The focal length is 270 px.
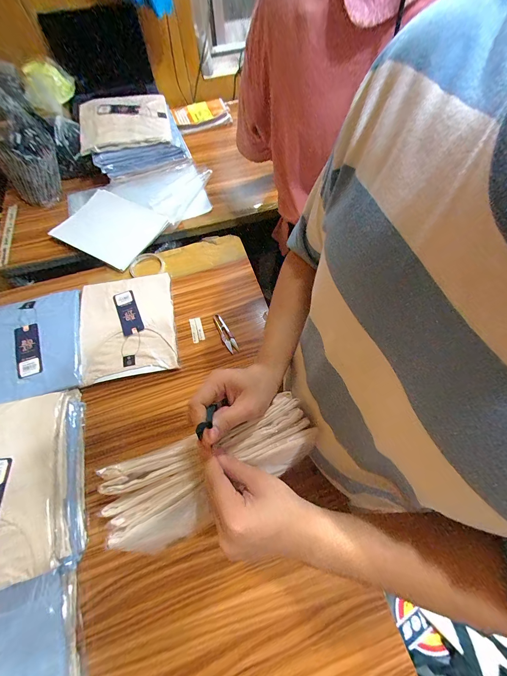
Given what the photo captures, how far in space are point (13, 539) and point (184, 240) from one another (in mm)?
706

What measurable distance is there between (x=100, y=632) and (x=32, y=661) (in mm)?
82

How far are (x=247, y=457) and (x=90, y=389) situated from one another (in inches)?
16.34

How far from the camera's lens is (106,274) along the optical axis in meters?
0.694

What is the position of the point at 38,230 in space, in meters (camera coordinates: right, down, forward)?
(-0.584, -0.293, 0.728)

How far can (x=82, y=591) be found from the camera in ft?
1.382

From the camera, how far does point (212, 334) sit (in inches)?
24.15

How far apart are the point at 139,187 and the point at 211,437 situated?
31.58 inches

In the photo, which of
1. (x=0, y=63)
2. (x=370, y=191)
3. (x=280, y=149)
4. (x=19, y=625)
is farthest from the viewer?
(x=0, y=63)

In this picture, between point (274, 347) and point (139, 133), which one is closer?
point (274, 347)

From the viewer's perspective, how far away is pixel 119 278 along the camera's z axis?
682 millimetres

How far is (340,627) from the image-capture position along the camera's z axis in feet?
1.315

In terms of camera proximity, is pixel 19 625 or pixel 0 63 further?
pixel 0 63

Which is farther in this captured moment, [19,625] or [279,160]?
[279,160]

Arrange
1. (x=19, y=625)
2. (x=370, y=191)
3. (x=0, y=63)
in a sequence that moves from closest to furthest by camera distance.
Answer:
(x=370, y=191) < (x=19, y=625) < (x=0, y=63)

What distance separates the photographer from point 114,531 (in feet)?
0.920

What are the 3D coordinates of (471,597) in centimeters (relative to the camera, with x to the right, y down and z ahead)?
(19.6, 23.3, 24.1)

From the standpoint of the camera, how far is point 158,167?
810 mm

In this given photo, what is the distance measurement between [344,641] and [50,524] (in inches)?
18.08

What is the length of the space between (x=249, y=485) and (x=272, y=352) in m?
0.174

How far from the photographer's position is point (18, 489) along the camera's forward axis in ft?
1.246

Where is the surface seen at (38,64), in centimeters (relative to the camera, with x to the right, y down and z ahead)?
(-54.1, -68.7, 67.3)

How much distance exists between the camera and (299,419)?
0.331m
